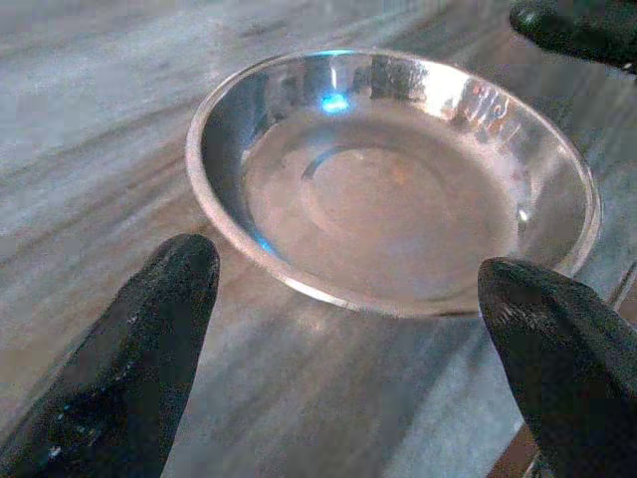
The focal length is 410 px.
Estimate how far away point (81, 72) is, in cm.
20.8
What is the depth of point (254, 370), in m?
0.117
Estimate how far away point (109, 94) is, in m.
0.198
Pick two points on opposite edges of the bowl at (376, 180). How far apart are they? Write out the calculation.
Actual span ≈ 16.5 cm
Edges: (186, 150), (600, 216)
Span in the image = √((600 - 186)² + (216 - 150)²) = 419 px
